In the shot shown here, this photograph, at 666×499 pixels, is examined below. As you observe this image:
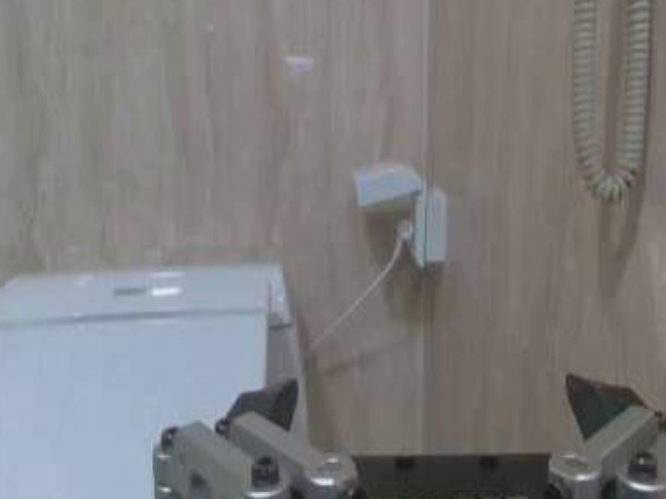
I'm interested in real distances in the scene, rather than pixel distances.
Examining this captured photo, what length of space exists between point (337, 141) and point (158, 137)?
0.311m

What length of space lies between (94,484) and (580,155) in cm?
51.3

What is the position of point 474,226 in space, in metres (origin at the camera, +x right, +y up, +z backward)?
(0.209, 0.027, -0.806)

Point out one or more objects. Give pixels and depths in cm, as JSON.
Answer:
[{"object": "lid", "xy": [61, 442], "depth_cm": 62.3}]

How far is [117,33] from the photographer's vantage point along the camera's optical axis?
39.19 inches

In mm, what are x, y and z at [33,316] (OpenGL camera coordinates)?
(-377, -62, -769)

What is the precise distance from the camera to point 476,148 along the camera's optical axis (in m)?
0.795

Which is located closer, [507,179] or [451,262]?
[507,179]

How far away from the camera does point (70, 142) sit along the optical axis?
101.2 cm

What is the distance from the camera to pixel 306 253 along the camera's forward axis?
1.059 m

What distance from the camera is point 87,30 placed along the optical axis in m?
0.993

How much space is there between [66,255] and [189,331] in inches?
16.27

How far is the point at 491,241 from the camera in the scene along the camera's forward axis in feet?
2.444

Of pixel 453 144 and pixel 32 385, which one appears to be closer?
pixel 32 385

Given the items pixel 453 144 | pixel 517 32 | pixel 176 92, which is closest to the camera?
pixel 517 32

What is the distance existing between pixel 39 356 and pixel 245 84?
0.479 meters

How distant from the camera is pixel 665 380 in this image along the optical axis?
389 mm

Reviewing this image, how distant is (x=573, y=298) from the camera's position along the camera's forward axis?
0.524 m
